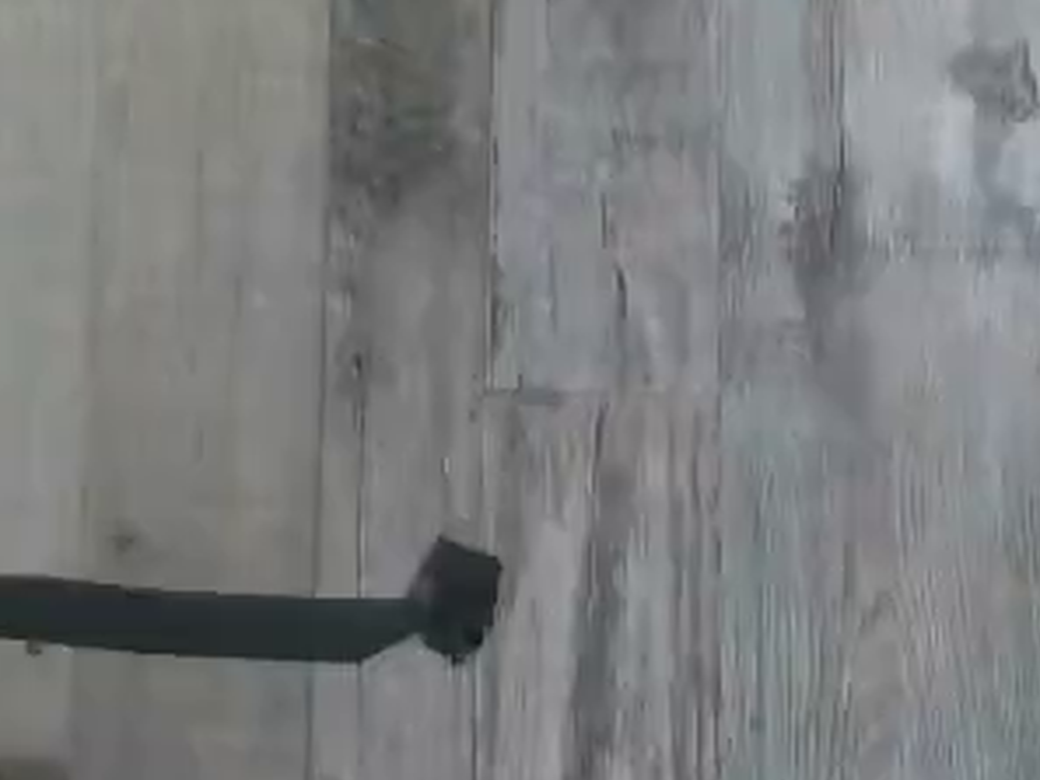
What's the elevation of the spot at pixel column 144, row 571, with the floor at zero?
approx. 0.0 centimetres

